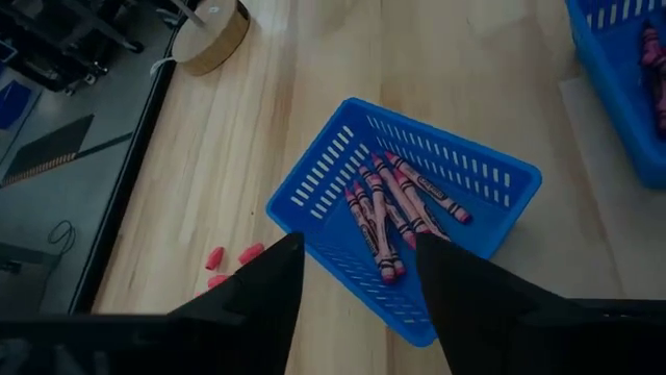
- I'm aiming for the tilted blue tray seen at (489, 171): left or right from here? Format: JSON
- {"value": "right"}
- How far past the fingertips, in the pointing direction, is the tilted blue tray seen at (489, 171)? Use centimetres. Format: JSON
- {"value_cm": 9.9}
